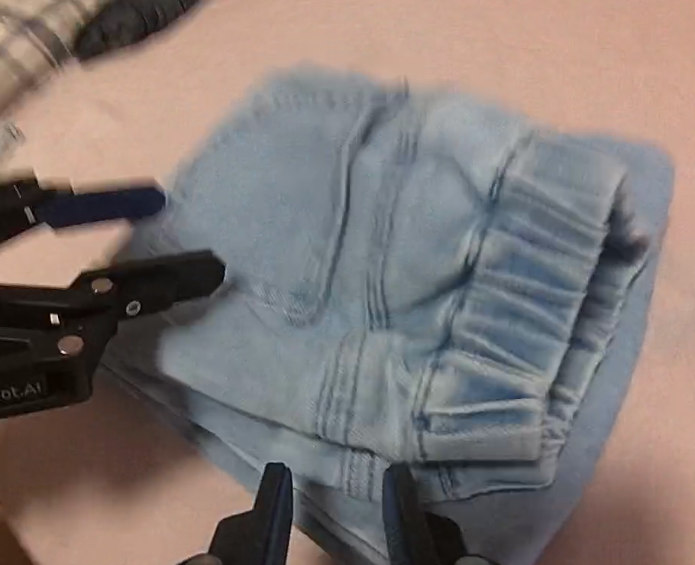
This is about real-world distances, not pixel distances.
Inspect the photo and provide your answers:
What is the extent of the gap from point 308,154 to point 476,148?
70 mm

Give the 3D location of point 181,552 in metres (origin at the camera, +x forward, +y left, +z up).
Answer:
(0.133, 0.057, -0.088)

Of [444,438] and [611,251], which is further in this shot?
[611,251]

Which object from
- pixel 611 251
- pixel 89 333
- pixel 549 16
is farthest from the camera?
pixel 549 16

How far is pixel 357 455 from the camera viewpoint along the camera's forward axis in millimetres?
118

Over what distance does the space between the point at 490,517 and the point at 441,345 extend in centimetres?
4.7

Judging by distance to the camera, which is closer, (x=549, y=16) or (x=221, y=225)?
(x=221, y=225)

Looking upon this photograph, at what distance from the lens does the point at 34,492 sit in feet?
0.538

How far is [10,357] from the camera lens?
82 millimetres

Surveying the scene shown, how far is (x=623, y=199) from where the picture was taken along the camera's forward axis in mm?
117

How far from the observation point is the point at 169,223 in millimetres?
196

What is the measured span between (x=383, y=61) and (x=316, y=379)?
0.225m

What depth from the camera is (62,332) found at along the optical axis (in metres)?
0.098

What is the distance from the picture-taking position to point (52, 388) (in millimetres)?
92

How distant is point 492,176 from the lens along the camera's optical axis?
124mm

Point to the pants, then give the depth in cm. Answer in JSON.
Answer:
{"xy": [414, 259], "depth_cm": 13.3}

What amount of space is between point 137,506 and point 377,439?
10.1cm

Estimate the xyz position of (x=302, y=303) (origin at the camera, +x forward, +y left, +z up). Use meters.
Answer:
(0.146, 0.014, -0.006)

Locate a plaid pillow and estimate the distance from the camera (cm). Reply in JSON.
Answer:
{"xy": [2, 60], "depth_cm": 55.7}
